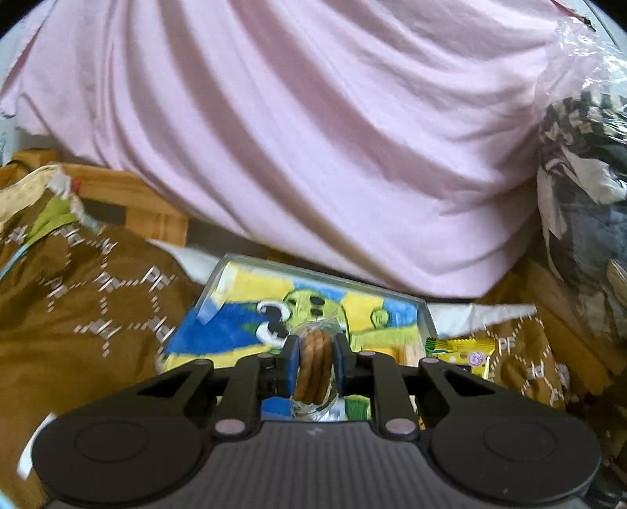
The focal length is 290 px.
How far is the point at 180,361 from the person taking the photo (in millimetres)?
282

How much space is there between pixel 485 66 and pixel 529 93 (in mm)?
128

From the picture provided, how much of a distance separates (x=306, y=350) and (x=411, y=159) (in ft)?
1.34

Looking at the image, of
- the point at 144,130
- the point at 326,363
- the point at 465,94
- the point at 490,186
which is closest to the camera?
the point at 326,363

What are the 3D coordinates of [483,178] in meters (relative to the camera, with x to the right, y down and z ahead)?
(0.321, -0.179, 0.472)

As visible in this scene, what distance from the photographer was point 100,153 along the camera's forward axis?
379 millimetres

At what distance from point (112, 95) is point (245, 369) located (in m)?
0.52

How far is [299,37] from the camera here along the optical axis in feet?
1.08

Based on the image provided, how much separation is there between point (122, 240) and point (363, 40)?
0.49m

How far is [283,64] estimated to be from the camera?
35.5 cm

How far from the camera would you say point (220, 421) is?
60 millimetres

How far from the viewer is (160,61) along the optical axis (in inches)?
12.05

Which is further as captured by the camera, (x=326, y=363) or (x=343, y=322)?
(x=343, y=322)

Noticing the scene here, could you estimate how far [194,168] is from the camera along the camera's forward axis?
0.38 m

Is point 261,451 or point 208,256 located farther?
point 208,256

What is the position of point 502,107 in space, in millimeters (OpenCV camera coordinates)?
(383, -339, 436)

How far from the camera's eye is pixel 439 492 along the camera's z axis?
1.47 inches

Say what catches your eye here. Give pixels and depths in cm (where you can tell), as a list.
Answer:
- large pink cloth (314, 137): 41.6 cm
- clear box (235, 266)
- yellow packet (459, 349)
